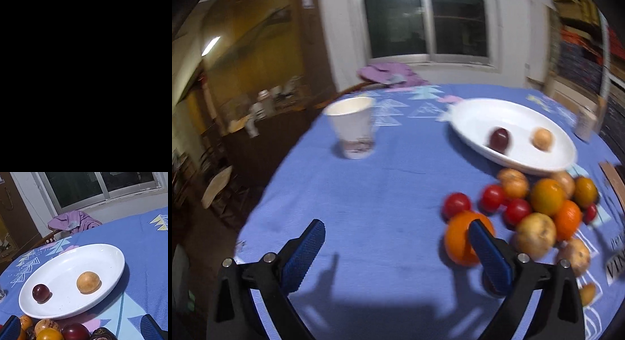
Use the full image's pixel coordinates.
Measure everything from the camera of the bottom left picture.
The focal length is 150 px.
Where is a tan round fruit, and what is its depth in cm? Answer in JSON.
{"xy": [88, 283], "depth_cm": 28.1}
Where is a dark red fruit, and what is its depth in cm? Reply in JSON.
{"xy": [40, 293], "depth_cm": 31.3}
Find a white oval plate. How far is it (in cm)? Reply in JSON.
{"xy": [105, 259], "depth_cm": 36.3}
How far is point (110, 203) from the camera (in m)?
1.273
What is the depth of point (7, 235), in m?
1.463
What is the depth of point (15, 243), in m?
1.247
